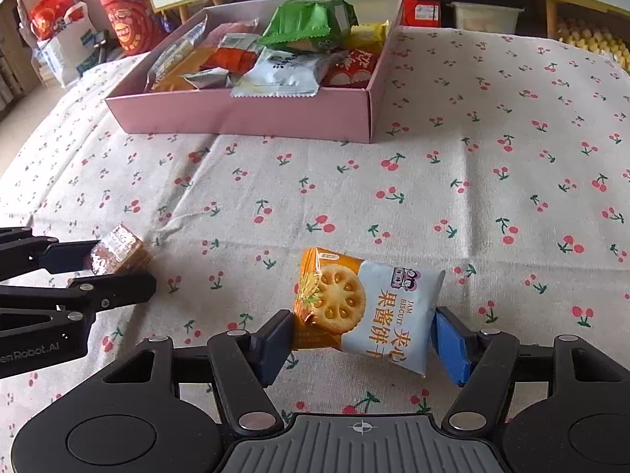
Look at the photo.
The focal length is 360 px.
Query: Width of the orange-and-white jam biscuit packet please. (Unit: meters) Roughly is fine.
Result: 0.04m.
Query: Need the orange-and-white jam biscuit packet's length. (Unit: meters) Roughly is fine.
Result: 0.05m.
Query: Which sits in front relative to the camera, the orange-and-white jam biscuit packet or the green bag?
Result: The orange-and-white jam biscuit packet.
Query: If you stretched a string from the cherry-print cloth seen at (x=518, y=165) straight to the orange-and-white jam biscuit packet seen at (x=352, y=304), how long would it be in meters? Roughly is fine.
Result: 0.16m.
